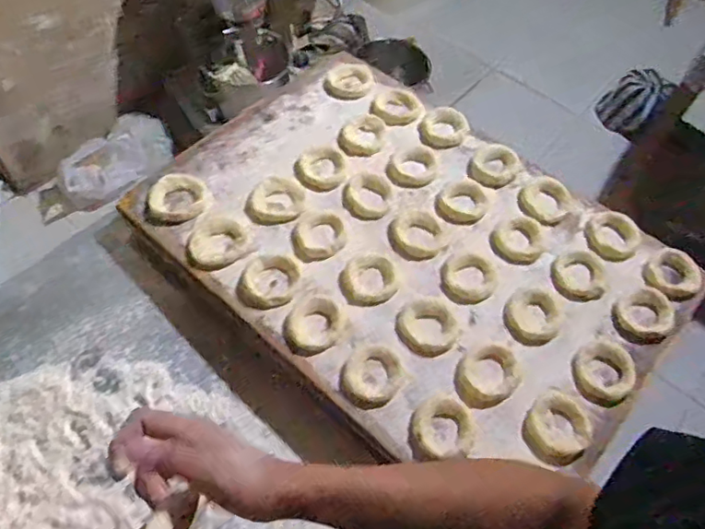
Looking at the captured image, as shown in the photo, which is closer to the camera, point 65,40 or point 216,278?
point 216,278

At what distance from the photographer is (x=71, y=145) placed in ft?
6.384

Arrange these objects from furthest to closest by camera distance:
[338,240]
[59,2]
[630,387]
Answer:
[59,2] → [338,240] → [630,387]

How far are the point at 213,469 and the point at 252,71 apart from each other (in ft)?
5.507

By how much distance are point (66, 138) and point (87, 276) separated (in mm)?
1463

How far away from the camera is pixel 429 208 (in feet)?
2.374

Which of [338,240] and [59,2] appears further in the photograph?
[59,2]

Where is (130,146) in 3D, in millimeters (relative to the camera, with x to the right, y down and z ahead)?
(-725, -387, 1881)

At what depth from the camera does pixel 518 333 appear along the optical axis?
2.091 ft

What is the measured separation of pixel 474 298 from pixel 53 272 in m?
0.497

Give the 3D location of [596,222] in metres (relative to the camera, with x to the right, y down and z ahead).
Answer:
(0.307, -0.053, 0.725)

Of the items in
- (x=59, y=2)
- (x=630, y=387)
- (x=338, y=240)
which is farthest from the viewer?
(x=59, y=2)

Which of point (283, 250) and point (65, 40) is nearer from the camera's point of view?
point (283, 250)

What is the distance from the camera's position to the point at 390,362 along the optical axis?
0.609 meters

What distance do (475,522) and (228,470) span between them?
199mm

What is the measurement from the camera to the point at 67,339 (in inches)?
26.14

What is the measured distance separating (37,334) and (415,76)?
76.04 inches

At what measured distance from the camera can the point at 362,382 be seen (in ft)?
1.962

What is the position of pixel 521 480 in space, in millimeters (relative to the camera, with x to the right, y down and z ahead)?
(134, 171, 456)

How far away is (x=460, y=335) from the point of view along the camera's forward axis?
0.632 m

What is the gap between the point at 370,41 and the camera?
7.143 feet

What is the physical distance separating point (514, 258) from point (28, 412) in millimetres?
572

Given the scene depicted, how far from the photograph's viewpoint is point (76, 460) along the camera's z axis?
0.596 meters
